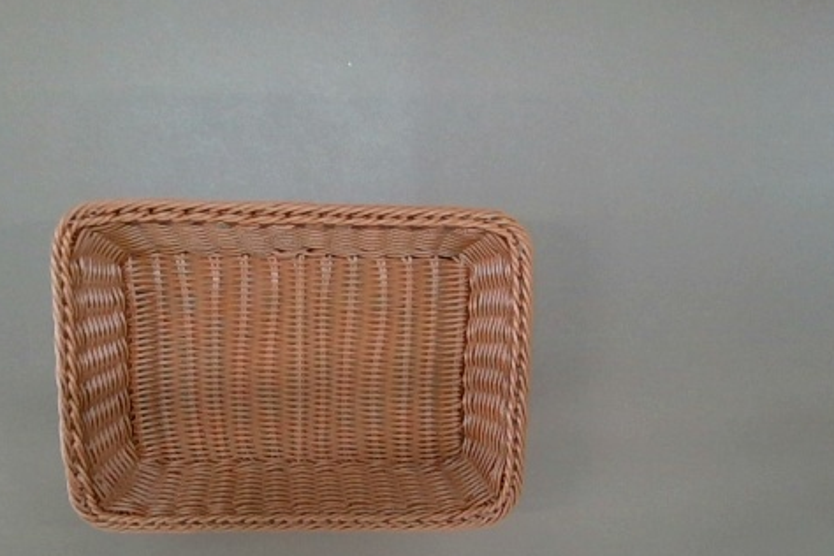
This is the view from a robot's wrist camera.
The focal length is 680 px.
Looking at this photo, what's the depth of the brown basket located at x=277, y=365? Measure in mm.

Approx. 554 millimeters

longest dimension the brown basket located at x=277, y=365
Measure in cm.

Approx. 34.1 centimeters

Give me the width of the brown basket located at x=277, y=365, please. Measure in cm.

Approx. 24.0 centimeters

